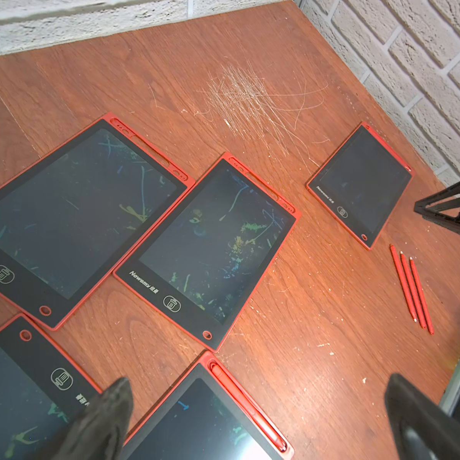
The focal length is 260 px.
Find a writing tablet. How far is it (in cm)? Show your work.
Location: (41, 240)
Opposite edges: (21, 173), (117, 262)
Size in pixels = √((117 − 21)² + (262 − 173)²) = 131 px
Real size ≈ 14.2 cm
Depth = focal length × real size ÷ size in pixels = 260 × 14.2 ÷ 131 = 28.2 cm
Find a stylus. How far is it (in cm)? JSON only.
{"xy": [396, 259], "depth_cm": 42.3}
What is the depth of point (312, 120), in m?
0.47
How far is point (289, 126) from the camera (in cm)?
44.8
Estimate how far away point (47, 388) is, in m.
0.24
